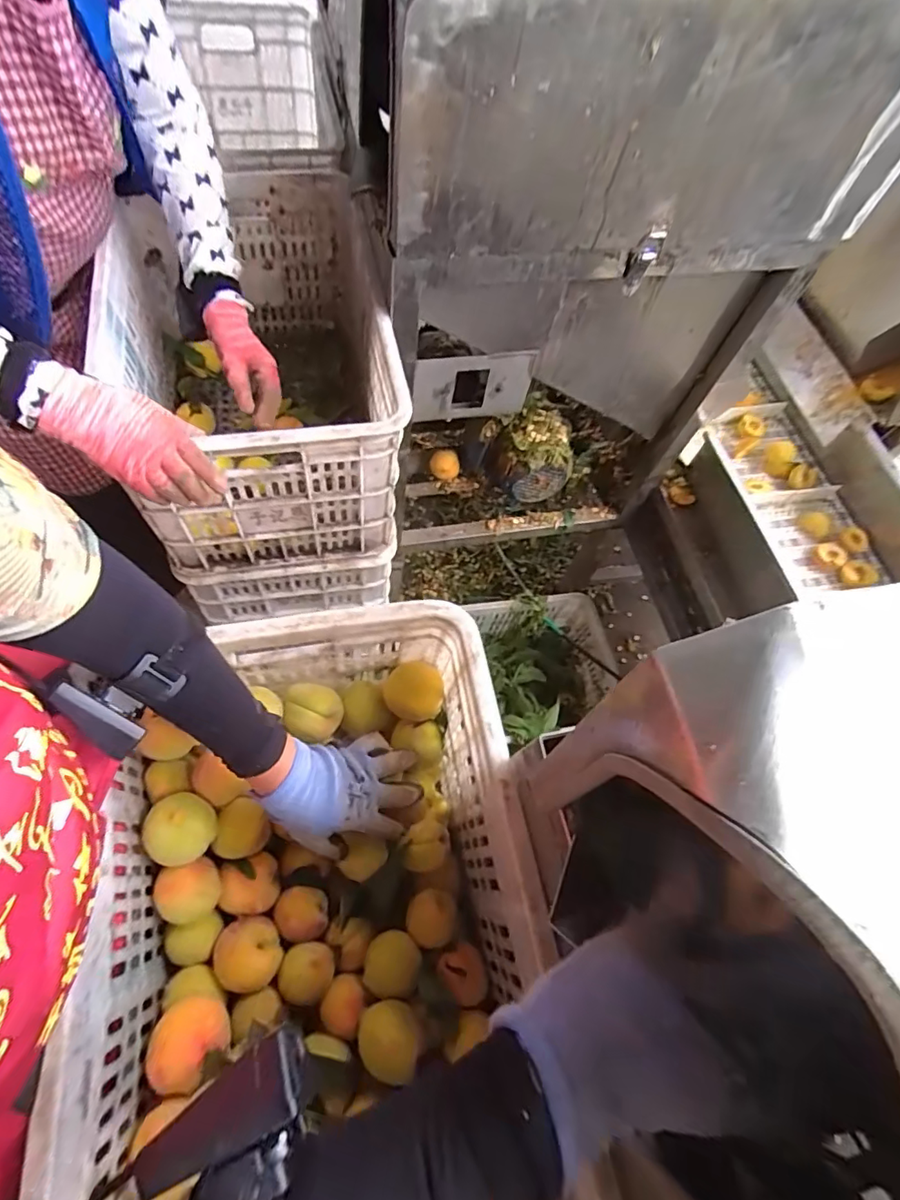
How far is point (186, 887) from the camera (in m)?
0.478
